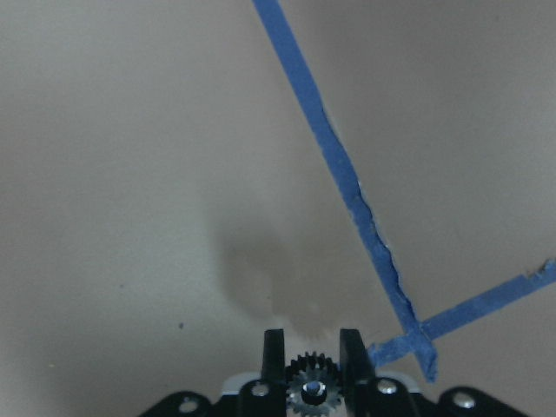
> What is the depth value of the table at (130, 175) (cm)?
17.5
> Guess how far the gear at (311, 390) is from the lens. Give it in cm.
14.5
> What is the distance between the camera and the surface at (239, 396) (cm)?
11.1
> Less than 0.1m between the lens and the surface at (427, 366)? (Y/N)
N
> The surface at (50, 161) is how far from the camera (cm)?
17.4
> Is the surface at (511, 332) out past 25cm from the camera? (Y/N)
N
